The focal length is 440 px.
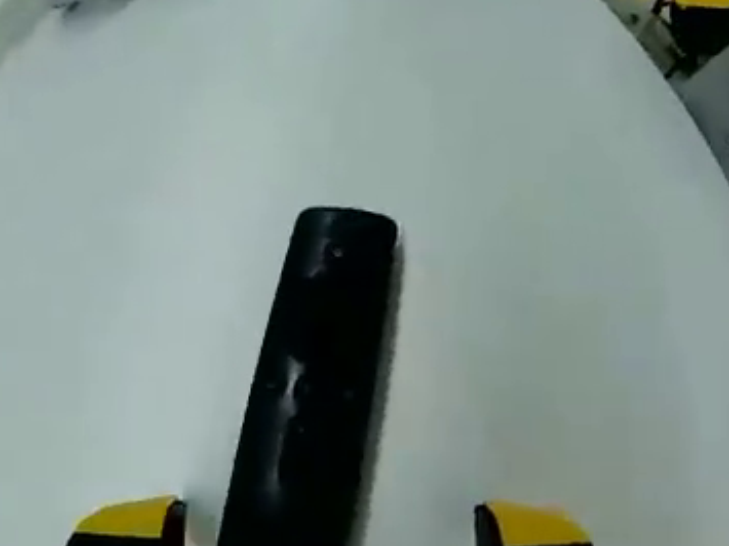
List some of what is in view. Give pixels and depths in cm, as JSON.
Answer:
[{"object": "round white table", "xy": [68, 212], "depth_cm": 17.7}]

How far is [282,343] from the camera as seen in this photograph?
5.30 inches

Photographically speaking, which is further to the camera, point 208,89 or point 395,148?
point 208,89

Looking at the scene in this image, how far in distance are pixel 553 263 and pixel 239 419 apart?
13.4cm

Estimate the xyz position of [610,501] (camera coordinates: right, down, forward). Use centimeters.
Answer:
(9.1, 8.1, 12.2)

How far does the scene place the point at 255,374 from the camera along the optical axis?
135 mm

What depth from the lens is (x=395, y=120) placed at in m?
0.202

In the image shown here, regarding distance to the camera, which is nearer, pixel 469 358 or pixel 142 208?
pixel 469 358

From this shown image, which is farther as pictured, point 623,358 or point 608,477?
point 623,358

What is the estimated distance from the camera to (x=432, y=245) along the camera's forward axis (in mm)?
169

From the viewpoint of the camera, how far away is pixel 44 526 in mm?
110

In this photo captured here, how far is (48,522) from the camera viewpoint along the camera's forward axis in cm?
11.1

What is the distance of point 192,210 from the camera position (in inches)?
6.93

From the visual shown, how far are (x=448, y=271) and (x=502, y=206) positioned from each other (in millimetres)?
42

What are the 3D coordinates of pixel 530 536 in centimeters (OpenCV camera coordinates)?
(3.8, 5.8, 7.9)

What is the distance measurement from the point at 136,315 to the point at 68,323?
3.5 centimetres

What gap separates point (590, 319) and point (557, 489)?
0.067 m

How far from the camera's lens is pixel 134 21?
267mm
